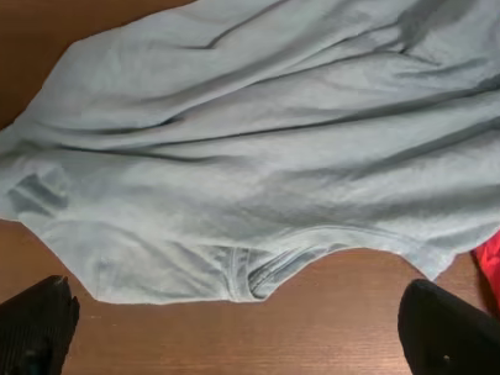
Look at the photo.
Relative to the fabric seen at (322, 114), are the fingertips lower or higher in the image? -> lower
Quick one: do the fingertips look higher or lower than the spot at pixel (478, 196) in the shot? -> lower
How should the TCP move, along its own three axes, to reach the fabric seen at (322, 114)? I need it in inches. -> right by 3.2 / down by 2.2 / forward by 11.6
